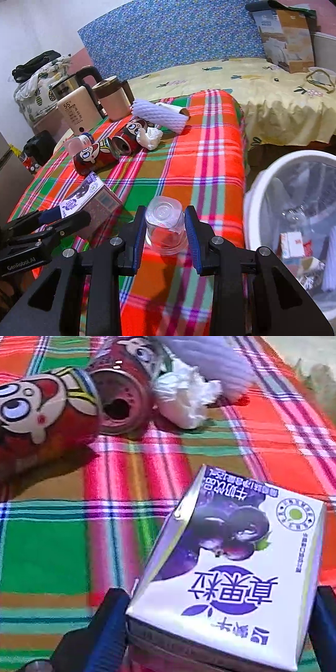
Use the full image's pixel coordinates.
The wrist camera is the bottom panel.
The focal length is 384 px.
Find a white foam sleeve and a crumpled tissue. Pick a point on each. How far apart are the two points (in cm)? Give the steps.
White foam sleeve: pixel (197, 348), depth ≈ 26.5 cm
Crumpled tissue: pixel (186, 389), depth ≈ 24.3 cm
Gap across the image ≈ 3.8 cm
Depth gap = 26.5 − 24.3 = 2.2 cm
Distance = √(gap across the image² + depth gap²) = √(3.8² + 2.2²) = 4.4 cm
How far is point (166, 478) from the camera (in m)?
0.225
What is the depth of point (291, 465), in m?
0.266
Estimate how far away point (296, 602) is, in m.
0.106
